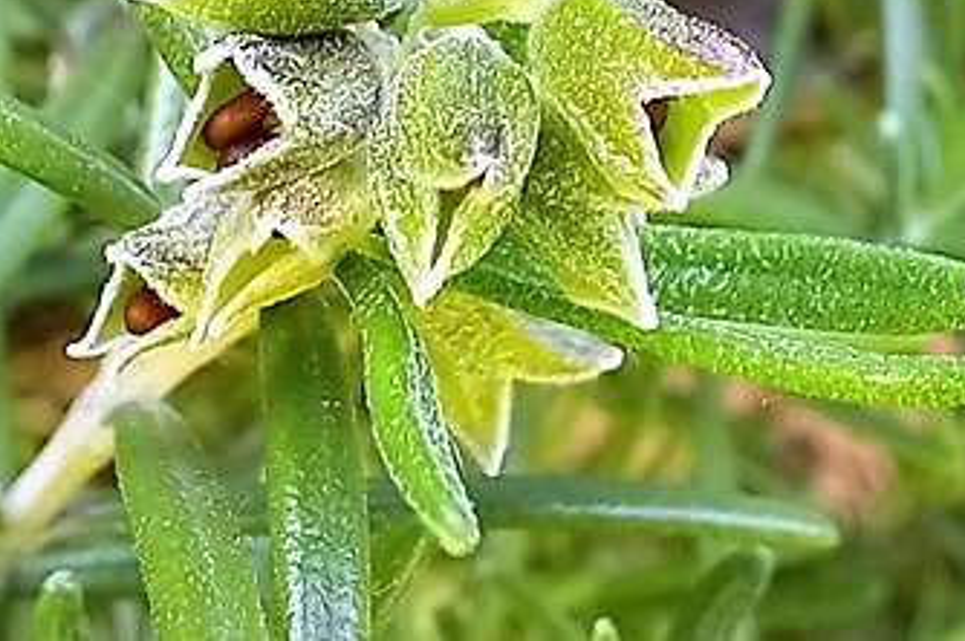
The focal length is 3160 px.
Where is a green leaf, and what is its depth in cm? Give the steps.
Position in the image: (509, 509)
Edges: (13, 573), (821, 515)
Size in the image = sqrt((821 - 13)**2 + (573 - 515)**2) = 810 px
Actual size ~ 2.3 cm
Distance = focal length * actual size / size in the image = 3160 * 2.3 / 810 = 9.0 cm
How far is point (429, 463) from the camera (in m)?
0.072
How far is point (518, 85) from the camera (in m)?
0.075
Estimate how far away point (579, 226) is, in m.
0.075
